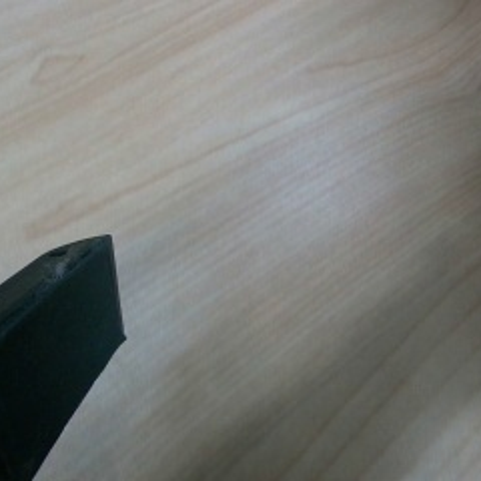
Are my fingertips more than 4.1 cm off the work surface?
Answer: No.
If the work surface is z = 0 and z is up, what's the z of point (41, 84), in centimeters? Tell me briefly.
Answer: Its height is 0.0 cm.
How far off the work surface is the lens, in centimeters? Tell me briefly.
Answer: It's 13.1 cm up.
